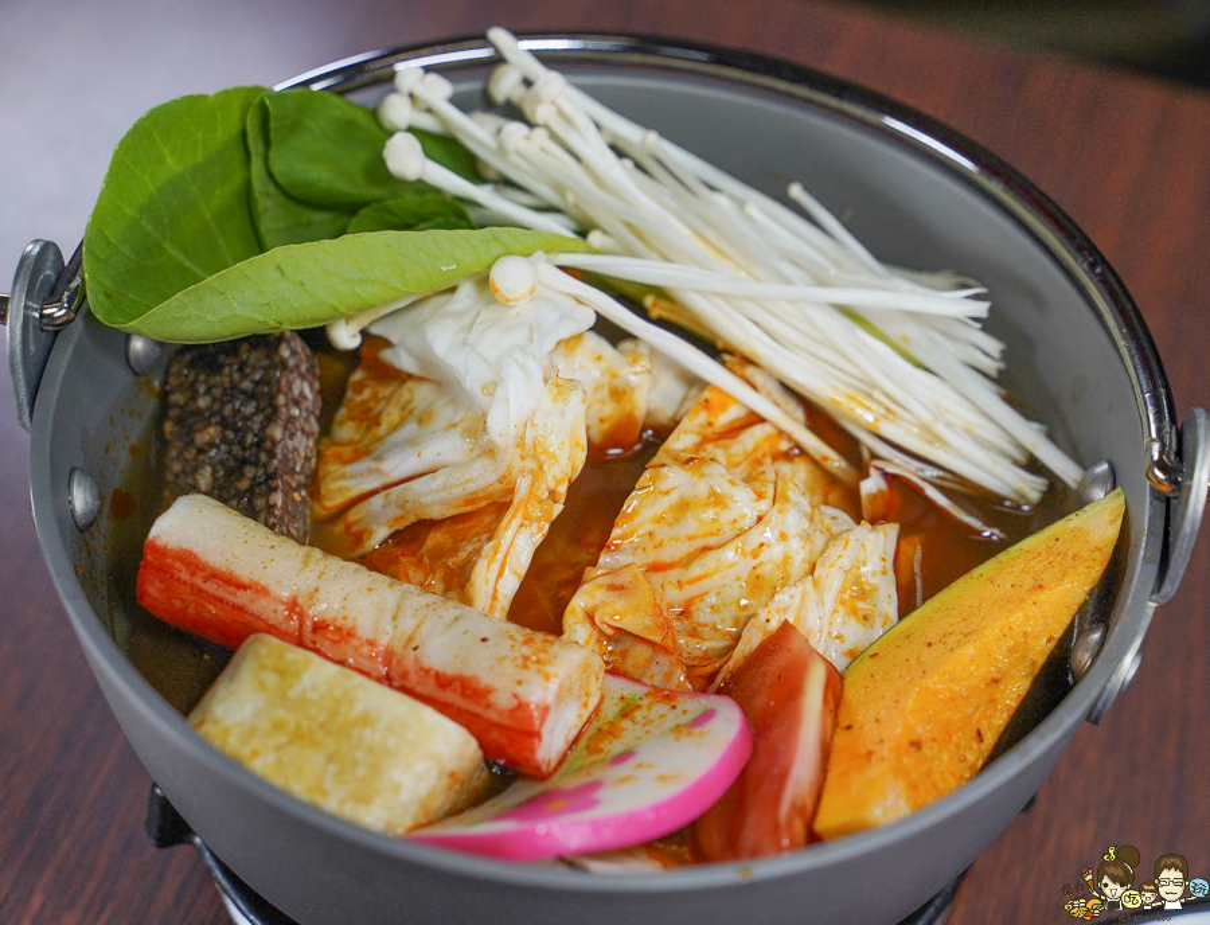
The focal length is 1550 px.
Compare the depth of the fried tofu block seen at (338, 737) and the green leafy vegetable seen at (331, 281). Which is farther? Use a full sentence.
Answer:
When the fried tofu block seen at (338, 737) and the green leafy vegetable seen at (331, 281) are compared by camera distance, the farther is the green leafy vegetable.
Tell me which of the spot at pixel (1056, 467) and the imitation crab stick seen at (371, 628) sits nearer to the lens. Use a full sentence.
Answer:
Of the imitation crab stick seen at (371, 628) and the spot at pixel (1056, 467), the one nearer the lens is the imitation crab stick seen at (371, 628).
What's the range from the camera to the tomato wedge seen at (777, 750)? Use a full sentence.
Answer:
Seen from the camera, the tomato wedge seen at (777, 750) lies at a depth of 23.0 cm.
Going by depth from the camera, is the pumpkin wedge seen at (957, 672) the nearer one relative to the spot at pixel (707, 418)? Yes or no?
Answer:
yes
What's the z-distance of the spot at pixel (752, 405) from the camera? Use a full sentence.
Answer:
The distance between the lens and the spot at pixel (752, 405) is 29.7 cm.
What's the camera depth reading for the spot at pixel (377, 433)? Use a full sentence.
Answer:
The spot at pixel (377, 433) is at a depth of 29.7 cm.
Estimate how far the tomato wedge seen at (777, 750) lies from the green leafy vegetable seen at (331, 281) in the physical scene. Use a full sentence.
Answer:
The segment joining the green leafy vegetable seen at (331, 281) and the tomato wedge seen at (777, 750) has a length of 11.3 cm.
